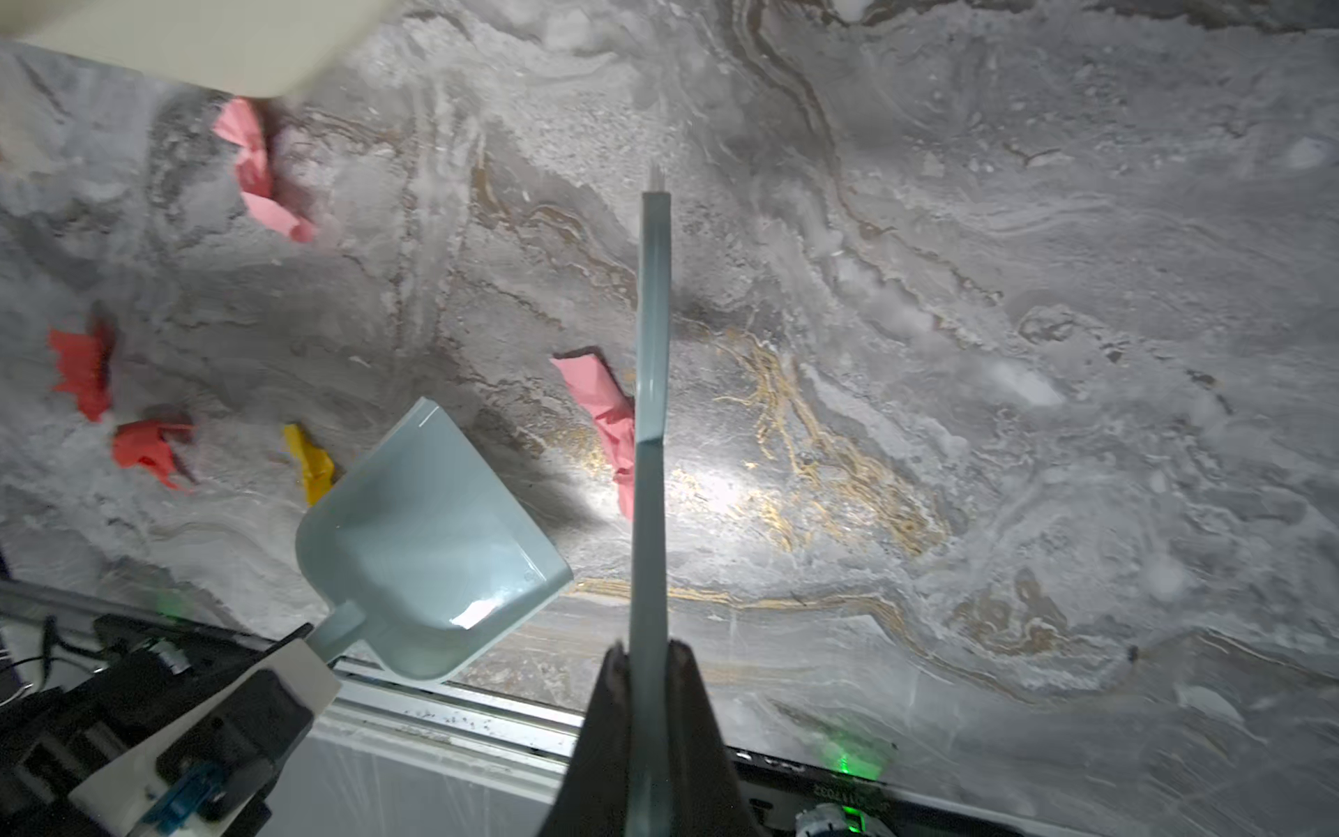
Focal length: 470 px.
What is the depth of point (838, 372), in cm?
23.8
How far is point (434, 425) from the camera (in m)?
0.268
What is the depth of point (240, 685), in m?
0.176
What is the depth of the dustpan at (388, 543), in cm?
26.6
